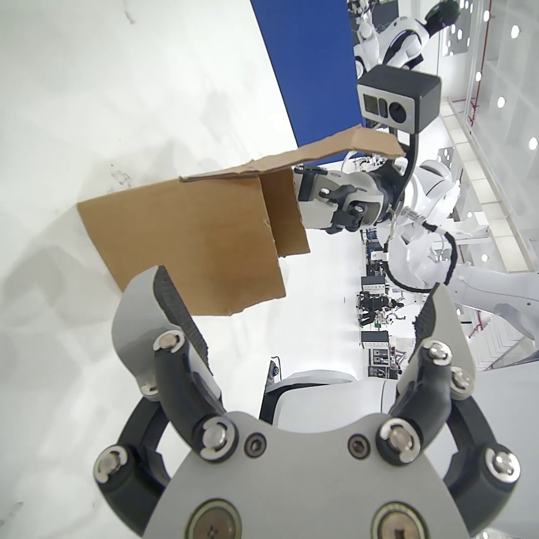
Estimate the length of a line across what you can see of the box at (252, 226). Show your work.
True size: about 8.4 cm
Edges: (236, 167), (272, 298)
Size in the image = sqrt((272 - 236)^2 + (298 - 167)^2) = 136 px
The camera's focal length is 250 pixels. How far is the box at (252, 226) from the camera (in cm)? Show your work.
Distance = focal length * true size / size in the image = 250 * 8.4 / 136 = 15.4 cm
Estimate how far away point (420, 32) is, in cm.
159.3
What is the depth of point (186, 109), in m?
0.225
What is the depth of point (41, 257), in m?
0.119
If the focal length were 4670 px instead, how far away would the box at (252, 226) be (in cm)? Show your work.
Distance = focal length * true size / size in the image = 4670 * 8.4 / 136 = 288.4 cm
